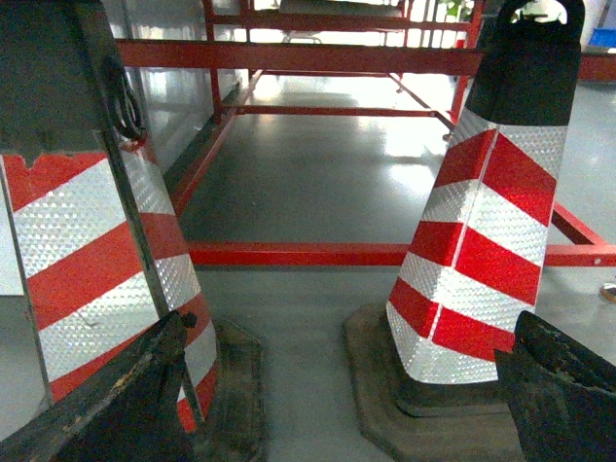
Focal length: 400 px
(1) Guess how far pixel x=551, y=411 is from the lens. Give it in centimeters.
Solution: ~8 cm.
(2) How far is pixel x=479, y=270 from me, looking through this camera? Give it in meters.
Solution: ~0.54 m.
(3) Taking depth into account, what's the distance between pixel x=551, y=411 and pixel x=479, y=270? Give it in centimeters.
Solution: ~50 cm.
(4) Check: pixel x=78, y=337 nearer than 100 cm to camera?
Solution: Yes.
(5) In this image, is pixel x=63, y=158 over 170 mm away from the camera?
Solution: Yes.
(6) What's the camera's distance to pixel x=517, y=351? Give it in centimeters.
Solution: ~9 cm.
